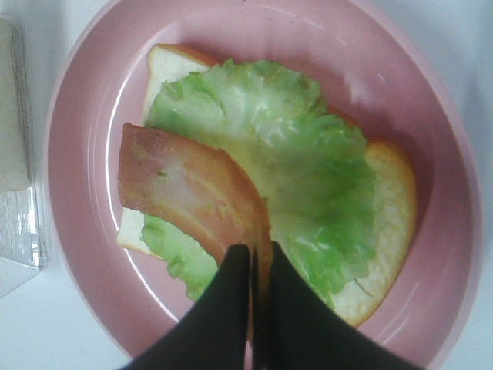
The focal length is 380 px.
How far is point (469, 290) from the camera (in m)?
0.141
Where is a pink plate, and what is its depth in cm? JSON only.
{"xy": [341, 42], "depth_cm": 15.4}
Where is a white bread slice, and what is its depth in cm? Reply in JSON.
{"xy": [170, 62], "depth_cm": 17.1}
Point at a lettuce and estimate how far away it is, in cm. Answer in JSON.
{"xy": [260, 111], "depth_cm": 15.7}
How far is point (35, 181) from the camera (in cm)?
26.0
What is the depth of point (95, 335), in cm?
26.8
